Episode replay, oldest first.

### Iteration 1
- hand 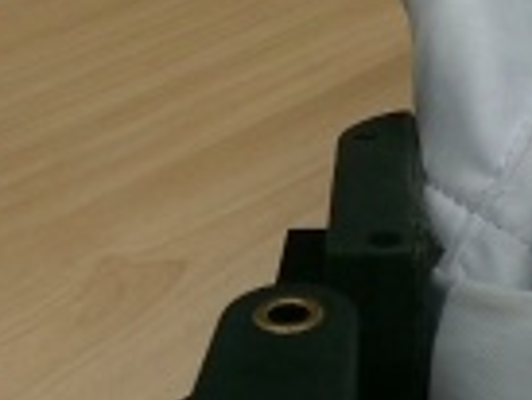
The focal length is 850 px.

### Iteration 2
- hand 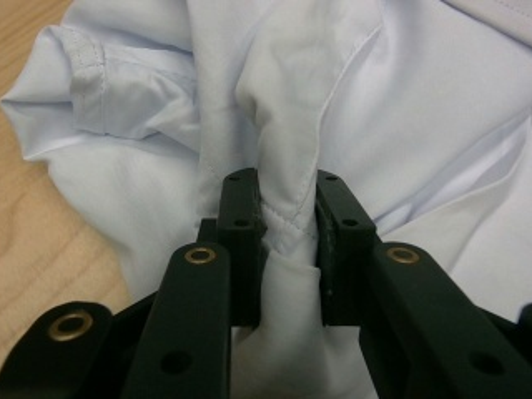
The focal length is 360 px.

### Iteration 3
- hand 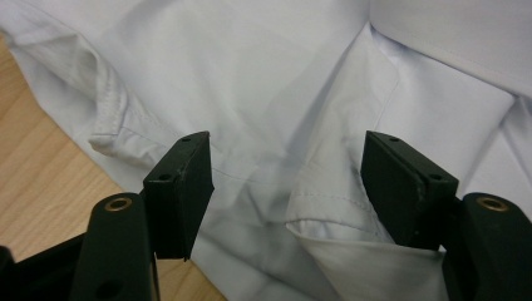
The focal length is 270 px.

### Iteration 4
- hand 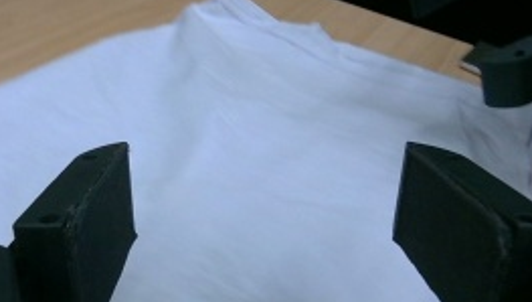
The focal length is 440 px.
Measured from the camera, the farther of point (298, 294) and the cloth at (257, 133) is the cloth at (257, 133).
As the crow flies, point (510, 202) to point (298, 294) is 5.3 inches.
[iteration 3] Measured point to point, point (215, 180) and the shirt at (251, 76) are 2.6 inches apart.
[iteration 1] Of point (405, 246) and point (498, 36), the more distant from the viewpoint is point (498, 36).
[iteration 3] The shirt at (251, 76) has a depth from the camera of 5.9 inches.
